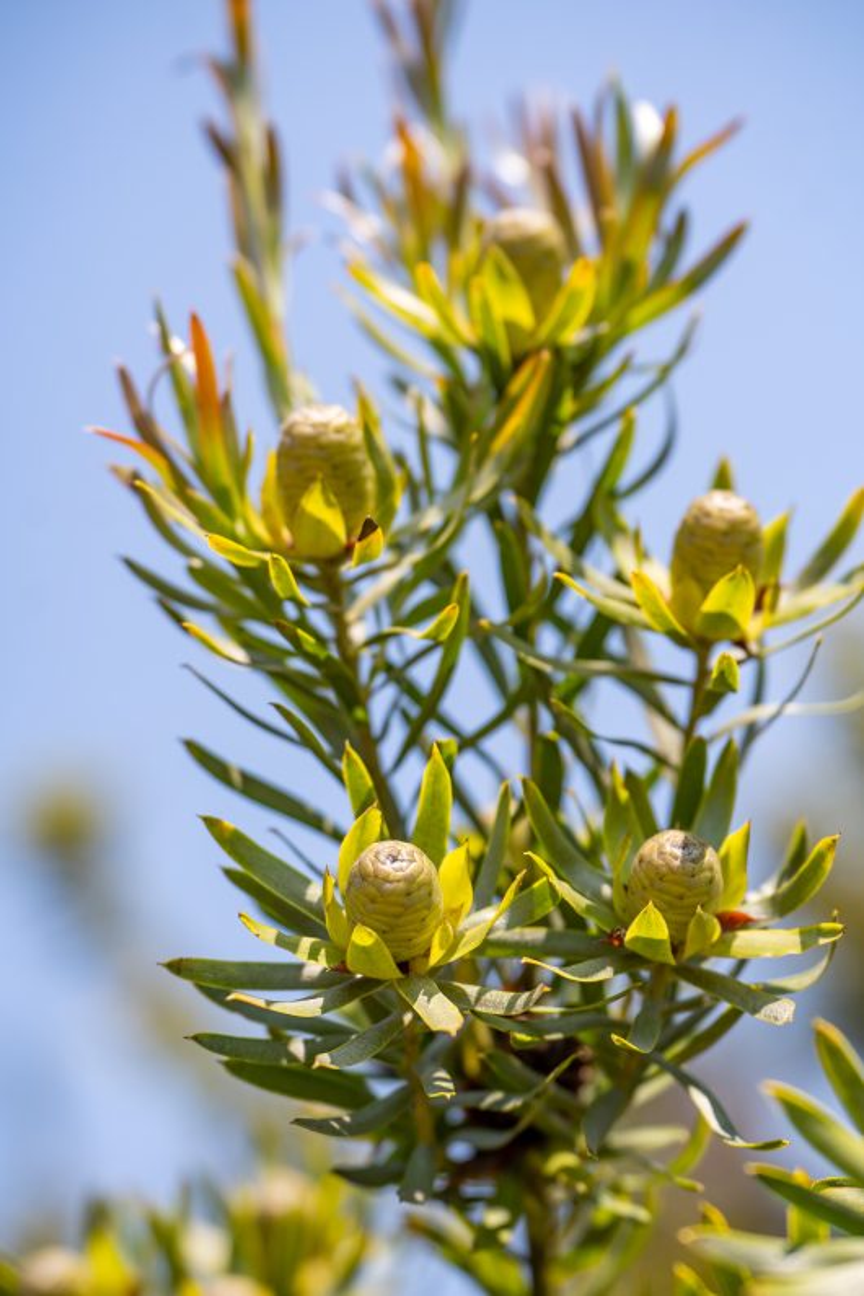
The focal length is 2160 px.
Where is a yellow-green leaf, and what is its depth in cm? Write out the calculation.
Location: (434, 809)
Endpoints: (432, 861), (437, 745)
Span in the image = √((437 − 432)² + (861 − 745)²) = 116 px
Actual span ≈ 2.4 cm
Depth = focal length × actual span ÷ span in the image = 2160 × 2.4 ÷ 116 = 44.7 cm
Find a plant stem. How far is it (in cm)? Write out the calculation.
Location: (361, 718)
Endpoints: (325, 564), (396, 835)
Span in the image = √((396 − 325)² + (835 − 564)²) = 280 px
Actual span ≈ 6.4 cm
Depth = focal length × actual span ÷ span in the image = 2160 × 6.4 ÷ 280 = 49.4 cm
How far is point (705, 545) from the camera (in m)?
0.477
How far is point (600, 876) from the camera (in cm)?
45.4
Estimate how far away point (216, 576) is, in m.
0.489
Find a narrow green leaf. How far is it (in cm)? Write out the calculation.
Location: (253, 974)
Endpoints: (165, 967), (344, 978)
Span in the image = √((344 − 165)² + (978 − 967)²) = 179 px
Actual span ≈ 3.6 cm
Depth = focal length × actual span ÷ span in the image = 2160 × 3.6 ÷ 179 = 43.4 cm
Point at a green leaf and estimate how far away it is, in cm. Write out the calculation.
Location: (442, 669)
Endpoints: (396, 765), (467, 574)
Span in the image = √((467 − 396)² + (765 − 574)²) = 204 px
Actual span ≈ 4.5 cm
Depth = focal length × actual span ÷ span in the image = 2160 × 4.5 ÷ 204 = 47.6 cm
